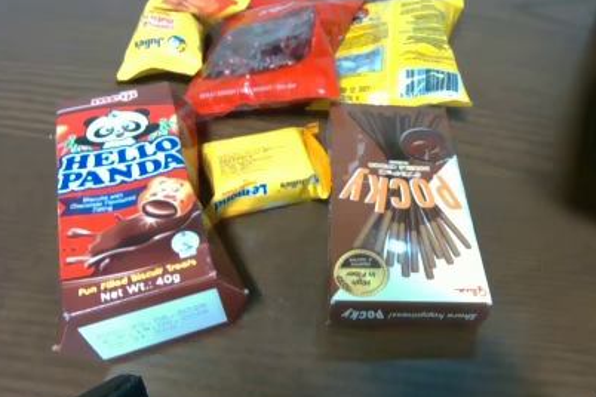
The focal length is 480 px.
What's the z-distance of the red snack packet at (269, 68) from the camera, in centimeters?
Roughly 30.8 cm.

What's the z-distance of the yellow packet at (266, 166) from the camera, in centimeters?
Roughly 26.6 cm.

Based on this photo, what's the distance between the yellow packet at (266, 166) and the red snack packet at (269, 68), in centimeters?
About 8.1 cm.

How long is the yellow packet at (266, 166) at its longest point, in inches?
About 2.6 in.

